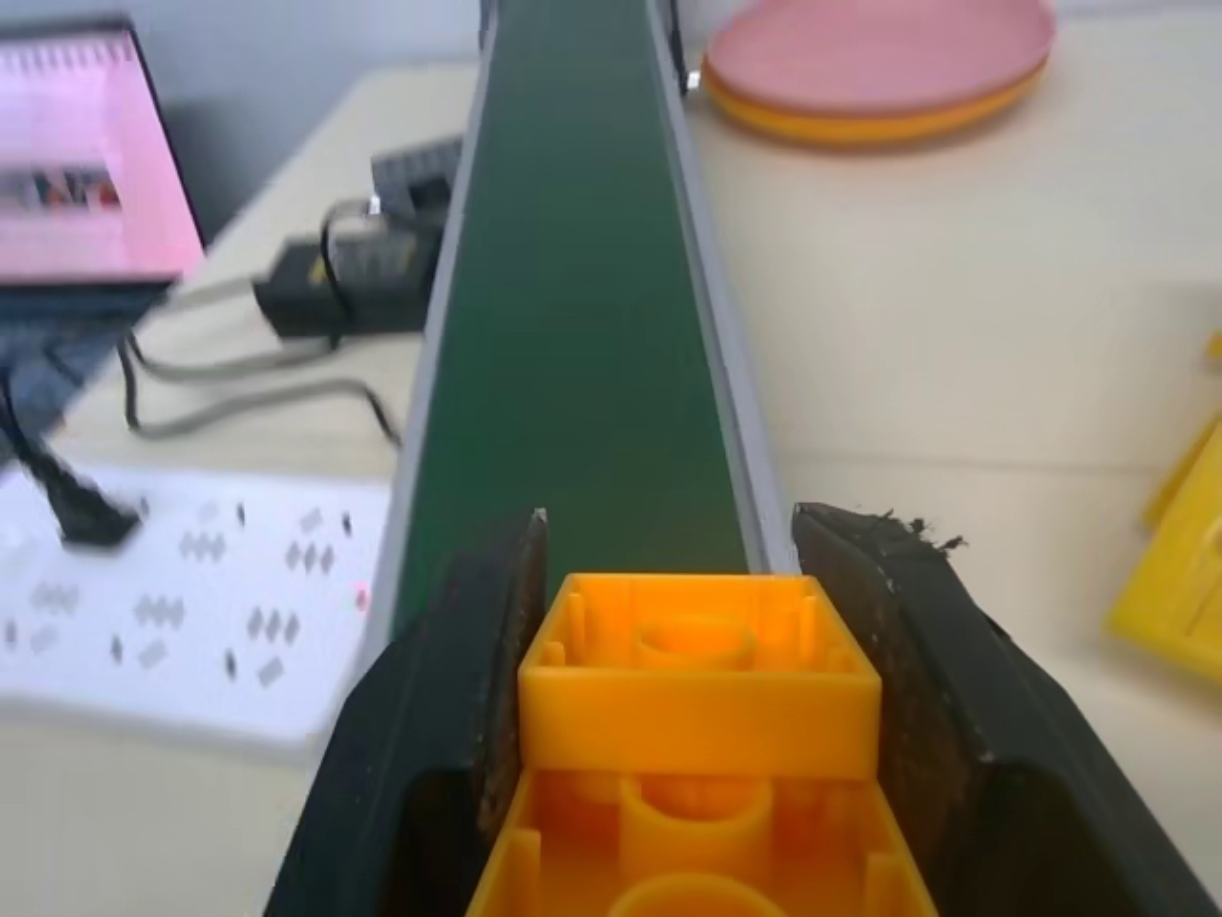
To pick up the orange-yellow block @ <739, 677>, how wide is it across, in centimeters? Tell me briefly.
Answer:
The true width of the orange-yellow block @ <739, 677> is 3.2 centimeters.
